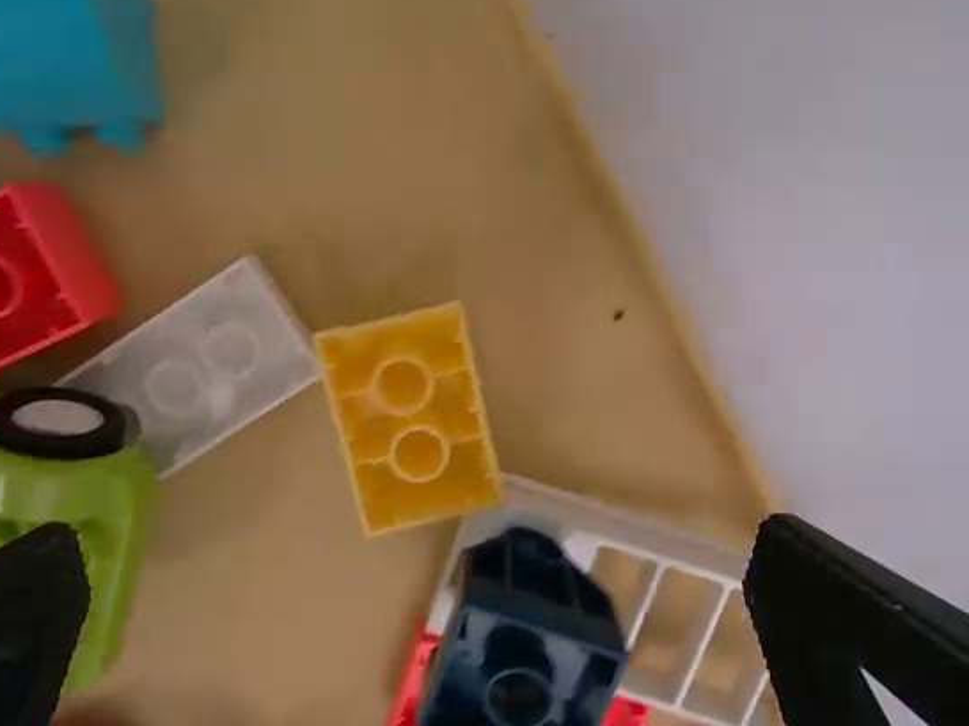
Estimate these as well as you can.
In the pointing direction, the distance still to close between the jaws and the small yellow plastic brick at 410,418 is 5 cm.
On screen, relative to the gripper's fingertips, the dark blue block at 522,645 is lower.
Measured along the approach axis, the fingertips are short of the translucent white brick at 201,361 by 7 cm.
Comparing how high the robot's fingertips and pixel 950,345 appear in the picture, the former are lower.
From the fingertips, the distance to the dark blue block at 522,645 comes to 5 cm.
